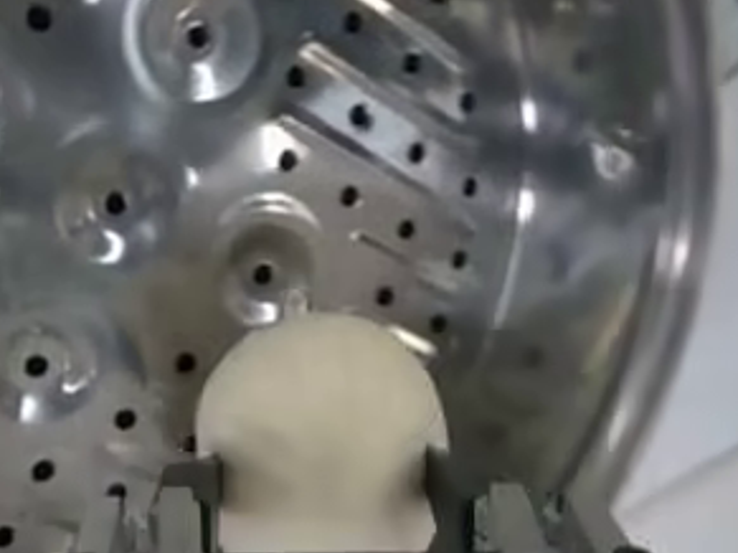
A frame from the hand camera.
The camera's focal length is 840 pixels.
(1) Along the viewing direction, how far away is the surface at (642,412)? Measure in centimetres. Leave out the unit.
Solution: 25.2
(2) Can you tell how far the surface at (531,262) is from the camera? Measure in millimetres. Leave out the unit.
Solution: 280
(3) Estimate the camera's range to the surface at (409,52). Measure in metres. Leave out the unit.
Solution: 0.262
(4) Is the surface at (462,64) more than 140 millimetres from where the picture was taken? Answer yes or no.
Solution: yes
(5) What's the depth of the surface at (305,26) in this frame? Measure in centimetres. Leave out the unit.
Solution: 24.5
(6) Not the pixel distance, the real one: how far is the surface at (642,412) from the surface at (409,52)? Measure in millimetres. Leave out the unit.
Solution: 129
